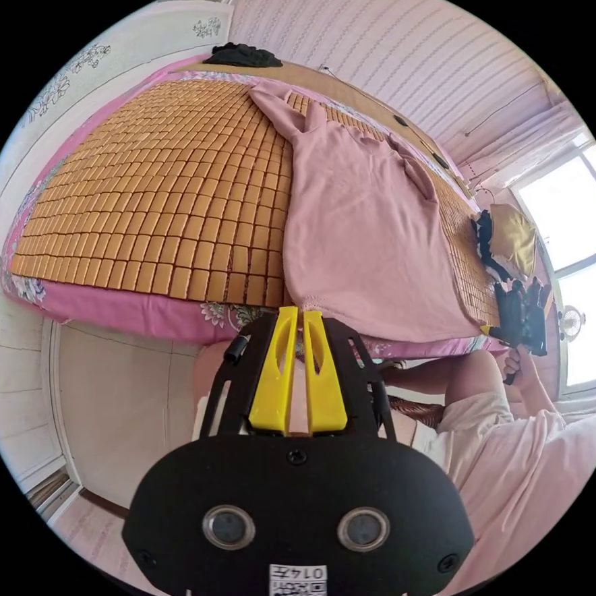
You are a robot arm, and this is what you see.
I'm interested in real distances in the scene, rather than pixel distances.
How far is point (450,352) from point (172,407)? Tell me briefly.
Somewhere around 1050 mm.
If I'm looking through this camera, how far away is point (172,407)? Answer in a sentence.
Its depth is about 624 mm.
What's the depth of point (265,208) in this frame? Tell me briefly.
Roughly 312 mm from the viewpoint.
how far away is point (265,208) from point (342,263)
Tell me briefly.
164 mm or so.
How far does the camera sit from point (440,299)? Tell me briefly.
419 mm from the camera.
Point (342,263) — depth? Answer in a sentence.
I'd estimate 326 mm.
Which one is deeper in the image, point (450,352) or point (152,412)? Answer in a sentence.
Point (152,412), it's more distant.
